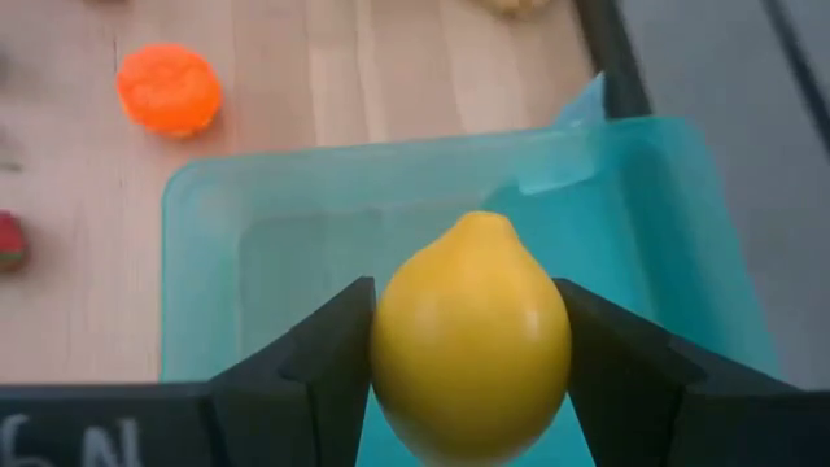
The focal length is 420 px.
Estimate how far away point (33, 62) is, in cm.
26.3
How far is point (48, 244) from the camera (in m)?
0.24
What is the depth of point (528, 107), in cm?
28.5
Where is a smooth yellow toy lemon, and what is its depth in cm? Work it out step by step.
Pixel: (471, 330)
Endpoints: (406, 262), (533, 440)
Span in the image = √((533 − 406)² + (440 − 262)²) = 219 px
Physical span ≈ 4.5 cm
Depth = focal length × physical span / span in the image = 420 × 4.5 / 219 = 8.6 cm
